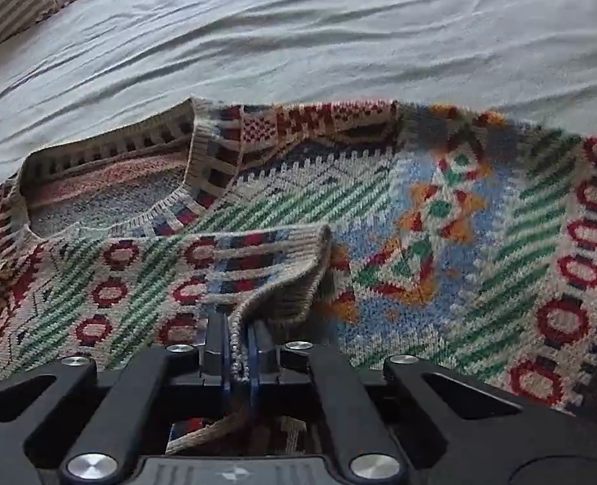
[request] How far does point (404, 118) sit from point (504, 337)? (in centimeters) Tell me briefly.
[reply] About 12 cm apart.
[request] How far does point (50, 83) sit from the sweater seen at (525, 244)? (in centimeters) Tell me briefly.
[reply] About 55 cm apart.
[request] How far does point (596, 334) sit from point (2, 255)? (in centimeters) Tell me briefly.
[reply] About 33 cm apart.
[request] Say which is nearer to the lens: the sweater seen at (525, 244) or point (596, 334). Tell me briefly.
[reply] The nearer one is point (596, 334).
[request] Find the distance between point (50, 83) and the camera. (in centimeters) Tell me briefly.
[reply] Estimated at 51 cm.
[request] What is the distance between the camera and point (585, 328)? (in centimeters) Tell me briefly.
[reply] Roughly 13 cm.
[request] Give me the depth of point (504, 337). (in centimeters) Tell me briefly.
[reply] Around 15 cm.
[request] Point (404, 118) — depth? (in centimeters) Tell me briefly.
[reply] About 23 cm.
